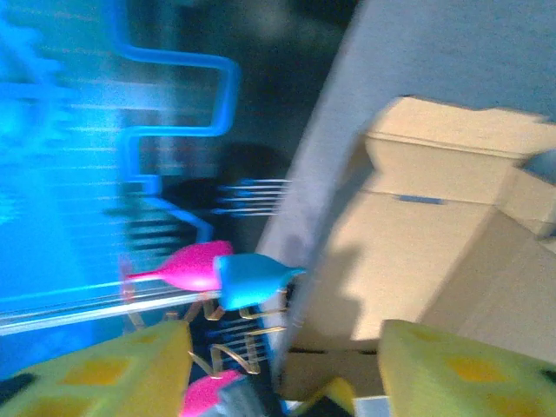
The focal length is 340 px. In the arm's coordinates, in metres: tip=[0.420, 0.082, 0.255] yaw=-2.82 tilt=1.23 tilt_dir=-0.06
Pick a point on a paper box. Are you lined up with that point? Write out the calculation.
Paper box: pixel (417, 234)
Where the gripper would land if it went straight down: right of the picture
Error right in the picture ≈ -0.123 m
Error up in the picture ≈ -0.001 m
Picture right, in the arm's axes = (cos(yaw), sin(yaw)) = (cos(-2.82), sin(-2.82)) = (-0.949, -0.316)
Picture up, in the arm's axes = (-sin(yaw), cos(yaw)) = (0.316, -0.949)
Move = error right × picture right + error up × picture up = -0.123 × (-0.949, -0.316) + (-0.001) × (0.316, -0.949) = (0.116, 0.040) m
Target = tip + move = (0.420, 0.082) + (0.116, 0.040) = (0.536, 0.122) m
Length of the move = √(0.116² + 0.040²) = 0.123 m
Lined up (within 0.02 m)? 0.123 ≥ 0.02, so no
